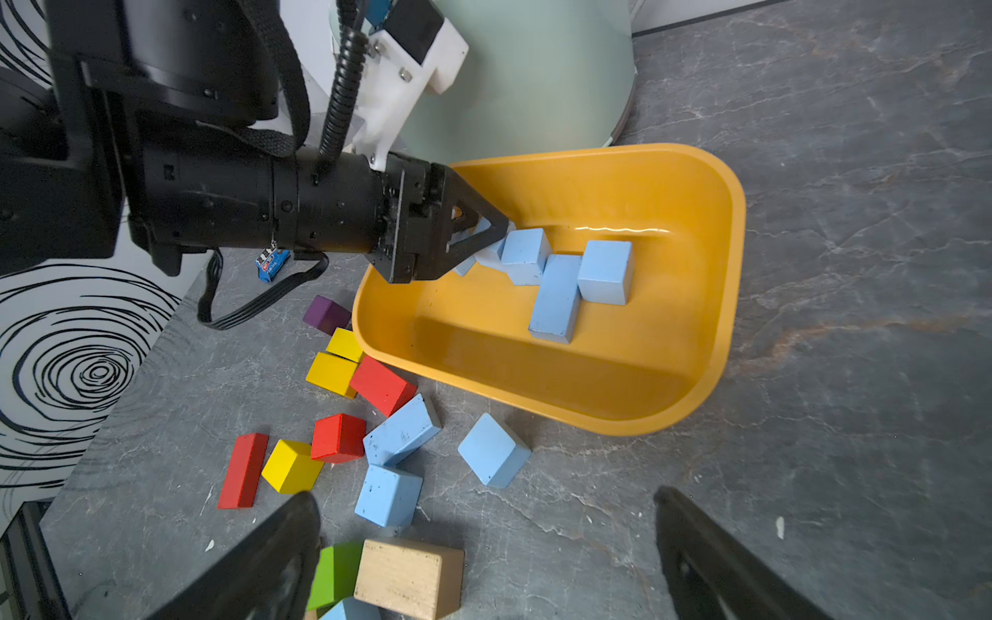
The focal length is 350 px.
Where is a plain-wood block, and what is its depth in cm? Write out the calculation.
Position in the image: (408, 582)
Opposite edges: (359, 569), (460, 588)
Apparent size = √((460 - 359)² + (588 - 569)²) = 103 px
Actual size ≈ 6.5 cm
Depth = focal length · actual size / apparent size = 350 · 6.5 / 103 = 22.1 cm
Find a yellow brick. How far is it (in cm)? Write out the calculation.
Position in the image: (291, 472)
Opposite edges: (269, 456), (315, 480)
Apparent size = √((315 - 269)² + (480 - 456)²) = 52 px
Actual size ≈ 4.2 cm
Depth = focal length · actual size / apparent size = 350 · 4.2 / 52 = 28.3 cm
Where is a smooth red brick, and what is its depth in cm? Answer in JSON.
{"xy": [239, 489], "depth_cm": 31.3}
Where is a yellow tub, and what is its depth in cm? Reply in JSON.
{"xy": [638, 369], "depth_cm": 22.1}
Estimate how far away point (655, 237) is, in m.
0.252
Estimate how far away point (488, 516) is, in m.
0.227
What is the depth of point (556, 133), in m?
0.272
